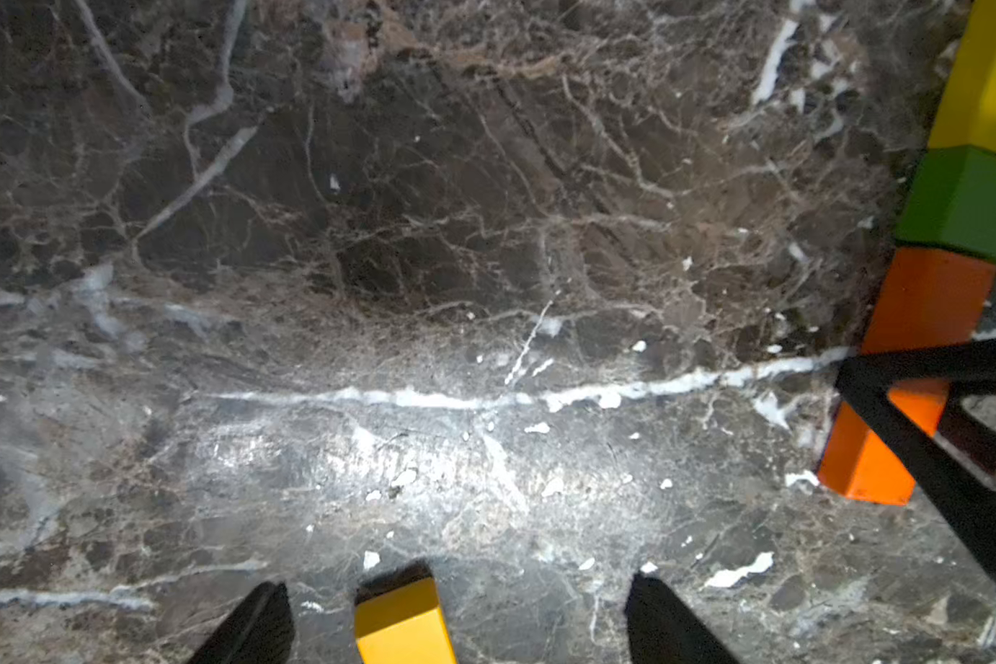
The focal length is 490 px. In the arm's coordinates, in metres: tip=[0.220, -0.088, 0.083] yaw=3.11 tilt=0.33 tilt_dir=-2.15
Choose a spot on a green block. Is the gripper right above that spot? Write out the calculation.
Green block: at (984, 207)
Going straight down, the gripper lands at: (414, 445)
Gap right in the image ≈ 0.193 m
Gap up in the image ≈ 0.073 m
Image right, in the arm's axes = (cos(yaw), sin(yaw)) = (cos(3.11), sin(3.11)) = (-1.000, 0.032)
Image up, in the arm's axes = (-sin(yaw), cos(yaw)) = (-0.032, -1.000)
Move = gap right × image right + gap up × image up = 0.193 × (-1.000, 0.032) + 0.073 × (-0.032, -1.000) = (-0.195, -0.067) m
New position = tip + move = (0.220, -0.088) + (-0.195, -0.067) = (0.025, -0.155) m
Distance to move = √((-0.195)² + (-0.067)²) = 0.206 m
Lined up (within 0.02 m)? 0.206 ≥ 0.02, so no
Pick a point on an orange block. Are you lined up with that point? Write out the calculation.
Orange block: at (936, 285)
Going straight down, the gripper lands at: (414, 445)
Gap right in the image ≈ 0.181 m
Gap up in the image ≈ 0.049 m
Image right, in the arm's axes = (cos(yaw), sin(yaw)) = (cos(3.11), sin(3.11)) = (-1.000, 0.032)
Image up, in the arm's axes = (-sin(yaw), cos(yaw)) = (-0.032, -1.000)
Move = gap right × image right + gap up × image up = 0.181 × (-1.000, 0.032) + 0.049 × (-0.032, -1.000) = (-0.183, -0.043) m
New position = tip + move = (0.220, -0.088) + (-0.183, -0.043) = (0.037, -0.131) m
Distance to move = √((-0.183)² + (-0.043)²) = 0.188 m
Lined up (within 0.02 m)? 0.188 ≥ 0.02, so no
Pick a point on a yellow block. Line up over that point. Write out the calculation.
Yellow block: at (398, 621)
Going straight down, the gripper lands at: (414, 445)
Gap right in the image ≈ -0.007 m
Gap up in the image ≈ -0.052 m
Image right, in the arm's axes = (cos(yaw), sin(yaw)) = (cos(3.11), sin(3.11)) = (-1.000, 0.032)
Image up, in the arm's axes = (-sin(yaw), cos(yaw)) = (-0.032, -1.000)
Move = gap right × image right + gap up × image up = -0.007 × (-1.000, 0.032) + (-0.052) × (-0.032, -1.000) = (0.009, 0.052) m
New position = tip + move = (0.220, -0.088) + (0.009, 0.052) = (0.229, -0.036) m
Distance to move = √(0.009² + 0.052²) = 0.053 m
Lined up already (within 0.02 m)? 0.053 ≥ 0.02, so no
